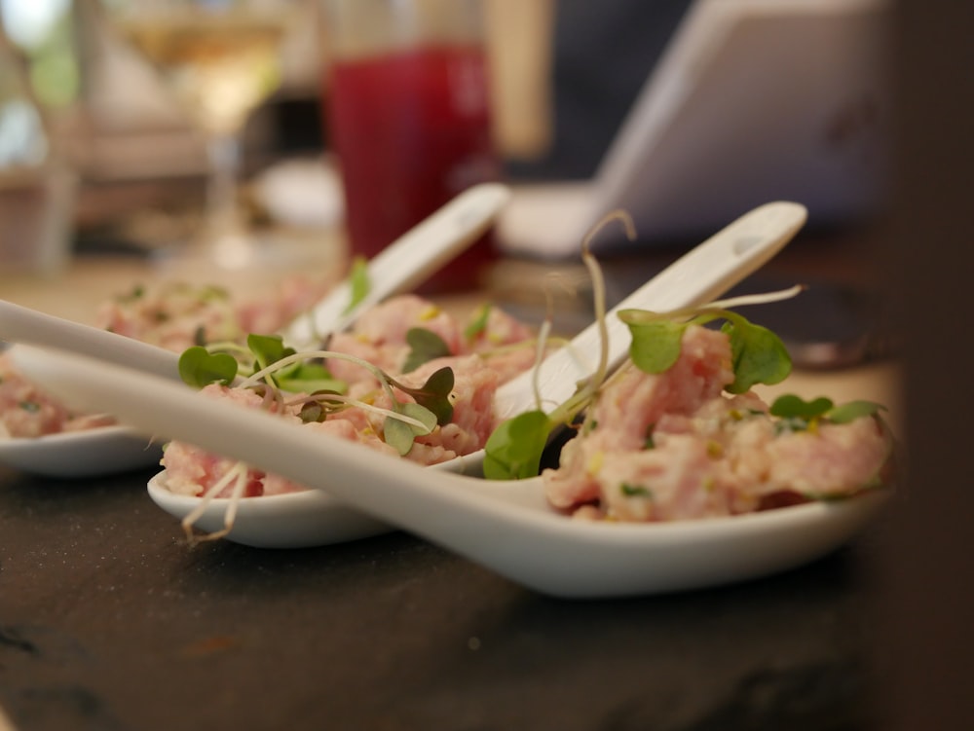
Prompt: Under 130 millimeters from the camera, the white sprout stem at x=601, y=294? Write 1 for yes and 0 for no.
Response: 0

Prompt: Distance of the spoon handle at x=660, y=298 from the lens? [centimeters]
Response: 31.8 centimeters, roughly.

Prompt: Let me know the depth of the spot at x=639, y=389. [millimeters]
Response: I'd say 282 millimeters.

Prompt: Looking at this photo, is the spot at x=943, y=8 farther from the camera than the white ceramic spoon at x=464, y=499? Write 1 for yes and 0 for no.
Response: 0

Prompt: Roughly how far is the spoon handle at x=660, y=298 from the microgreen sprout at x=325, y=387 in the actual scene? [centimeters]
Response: Straight line: 7.1 centimeters.

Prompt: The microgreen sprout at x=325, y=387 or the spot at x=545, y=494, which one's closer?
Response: The closer one is the spot at x=545, y=494.

